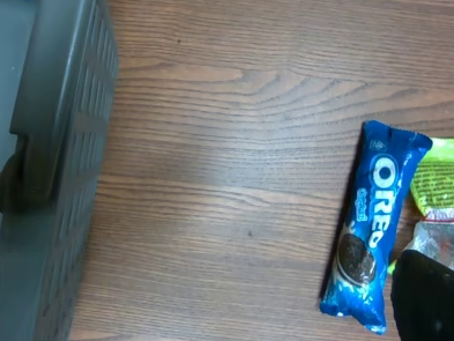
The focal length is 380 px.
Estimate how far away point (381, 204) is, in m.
0.36
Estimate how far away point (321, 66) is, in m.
0.40
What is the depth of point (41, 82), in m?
0.12
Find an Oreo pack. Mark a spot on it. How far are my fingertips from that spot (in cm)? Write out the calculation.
Where the fingertips would meet: at (186, 270), depth ≈ 9.5 cm
Oreo pack: at (394, 147), depth ≈ 36.4 cm
Forward = object depth − fingertip depth = 36.4 − 9.5 = 26.9 cm
Right of the fingertips ≈ 20.0 cm
Down from the fingertips ≈ -2.4 cm
Total distance = √(forward² + right² + down²) = √(26.9² + 20.0² + (-2.4)²) = 33.6 cm
